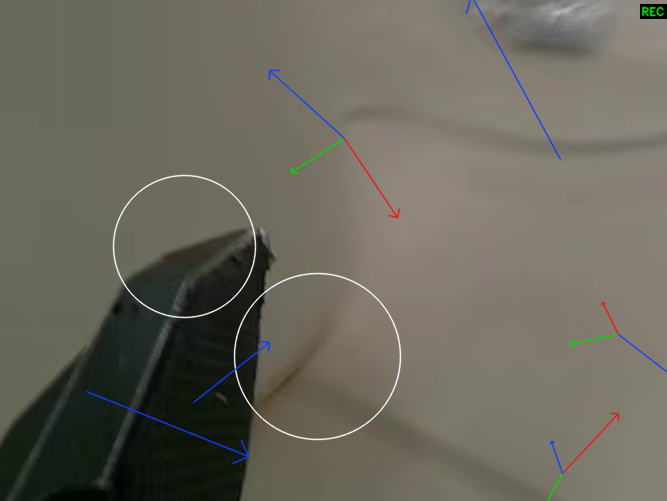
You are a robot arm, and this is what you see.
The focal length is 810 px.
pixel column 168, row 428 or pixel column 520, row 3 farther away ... Pixel column 520, row 3.
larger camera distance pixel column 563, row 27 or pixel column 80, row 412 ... Pixel column 563, row 27.
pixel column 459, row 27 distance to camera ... 42.7 cm.
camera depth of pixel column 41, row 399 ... 6.8 cm.
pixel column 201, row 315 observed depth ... 8.0 cm.
